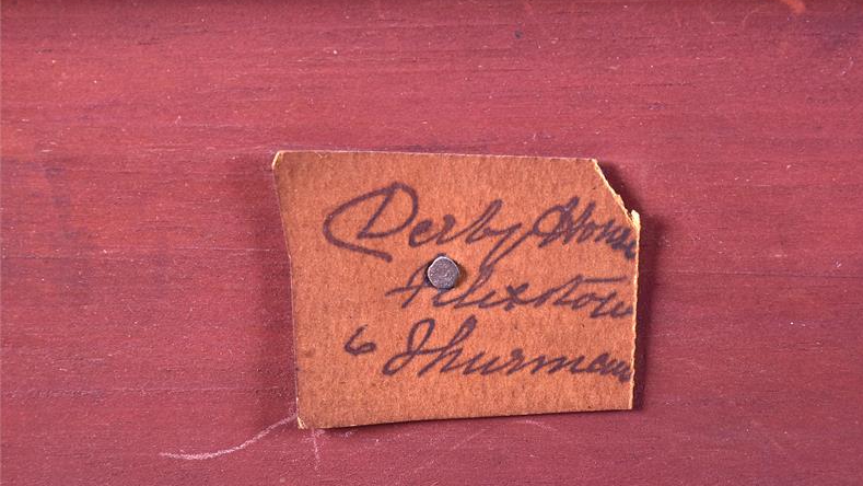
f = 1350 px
Q: How far do you reckon the point at (512, 287) is from the tan colored paper at (497, 303)?
A: It comes to 4 mm.
Q: How far away does the tan colored paper at (497, 303) sit from the point where this was shot?
A: The camera is 218 mm from the tan colored paper at (497, 303).
Q: Please tell me the depth of the point at (512, 287) as seen from the camera.
A: Close to 218 mm.
Q: Please tell me the depth of the point at (590, 164) as seen from the camera.
A: Approximately 215 mm.
Q: From where this photo was taken, how far away is the point at (444, 394)?
A: I'd say 220 mm.
Q: Report the depth value at the point at (210, 42).
A: It's about 211 mm away.
Q: For the log: distance between the point at (590, 164) and the point at (444, 394)?
A: The distance is about 44 mm.
